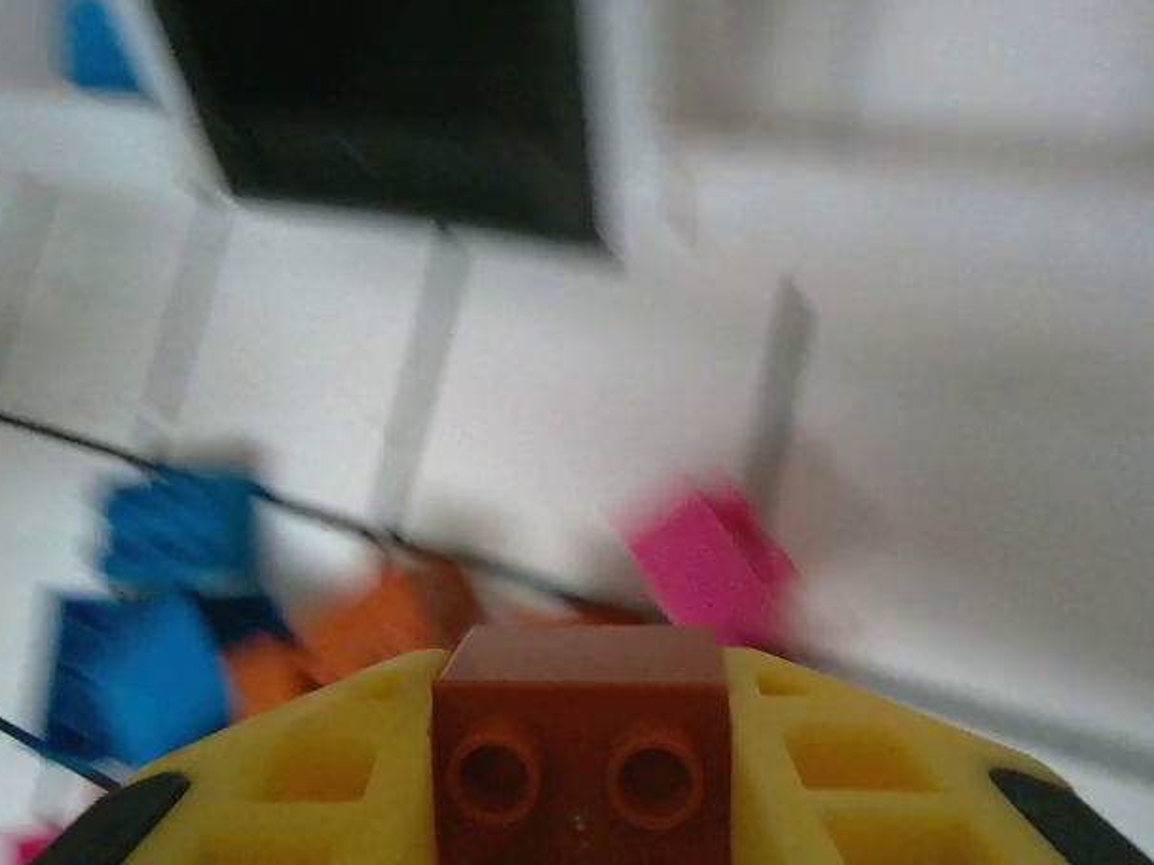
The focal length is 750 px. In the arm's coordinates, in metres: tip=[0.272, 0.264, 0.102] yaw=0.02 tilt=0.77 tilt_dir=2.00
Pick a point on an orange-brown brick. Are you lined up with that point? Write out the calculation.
Orange-brown brick: at (583, 746)
Spot straight below the gripper: (579, 694)
Error right in the picture ≈ 0.008 m
Error up in the picture ≈ -0.002 m
Picture right, in the arm's axes = (cos(yaw), sin(yaw)) = (cos(0.02), sin(0.02)) = (1.000, 0.020)
Picture up, in the arm's axes = (-sin(yaw), cos(yaw)) = (-0.020, 1.000)
Move = error right * picture right + error up * picture up = 0.008 * (1.000, 0.020) + (-0.002) * (-0.020, 1.000) = (0.008, -0.002) m
New position = tip + move = (0.272, 0.264) + (0.008, -0.002) = (0.280, 0.262) m
Distance to move = sqrt(0.008^2 + (-0.002)^2) = 0.008 m
Lined up (within 0.02 m)? 0.008 < 0.02, so yes
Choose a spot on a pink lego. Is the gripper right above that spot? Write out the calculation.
Pink lego: at (718, 575)
Spot straight below the gripper: (579, 694)
Error right in the picture ≈ 0.007 m
Error up in the picture ≈ 0.015 m
Picture right, in the arm's axes = (cos(yaw), sin(yaw)) = (cos(0.02), sin(0.02)) = (1.000, 0.020)
Picture up, in the arm's axes = (-sin(yaw), cos(yaw)) = (-0.020, 1.000)
Move = error right * picture right + error up * picture up = 0.007 * (1.000, 0.020) + 0.015 * (-0.020, 1.000) = (0.007, 0.015) m
New position = tip + move = (0.272, 0.264) + (0.007, 0.015) = (0.279, 0.279) m
Distance to move = sqrt(0.007^2 + 0.015^2) = 0.017 m
Lined up (within 0.02 m)? 0.017 < 0.02, so yes
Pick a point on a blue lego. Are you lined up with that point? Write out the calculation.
Blue lego: at (181, 524)
Spot straight below the gripper: (579, 694)
Error right in the picture ≈ -0.147 m
Error up in the picture ≈ 0.033 m
Picture right, in the arm's axes = (cos(yaw), sin(yaw)) = (cos(0.02), sin(0.02)) = (1.000, 0.020)
Picture up, in the arm's axes = (-sin(yaw), cos(yaw)) = (-0.020, 1.000)
Move = error right * picture right + error up * picture up = -0.147 * (1.000, 0.020) + 0.033 * (-0.020, 1.000) = (-0.148, 0.030) m
New position = tip + move = (0.272, 0.264) + (-0.148, 0.030) = (0.124, 0.294) m
Distance to move = sqrt((-0.148)^2 + 0.030^2) = 0.151 m
Lined up (within 0.02 m)? 0.151 >= 0.02, so no
